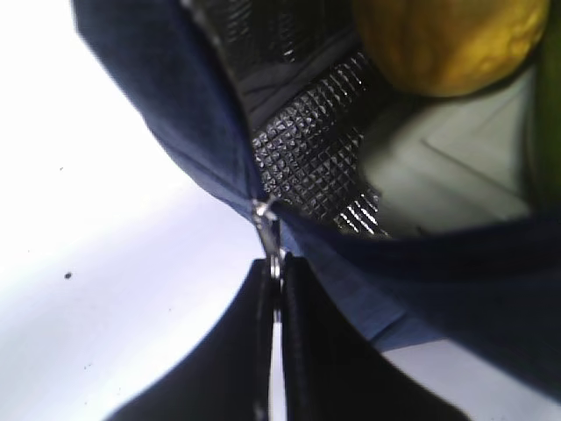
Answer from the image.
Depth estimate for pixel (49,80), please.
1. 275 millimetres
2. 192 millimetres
1.
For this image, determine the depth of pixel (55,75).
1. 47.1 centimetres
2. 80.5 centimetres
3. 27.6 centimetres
3.
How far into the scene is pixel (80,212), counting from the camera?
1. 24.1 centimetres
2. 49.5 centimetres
1.
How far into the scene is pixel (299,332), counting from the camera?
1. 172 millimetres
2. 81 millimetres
2.
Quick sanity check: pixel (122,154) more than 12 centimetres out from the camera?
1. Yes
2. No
1.
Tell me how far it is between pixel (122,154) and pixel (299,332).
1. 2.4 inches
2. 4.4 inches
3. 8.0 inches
3.
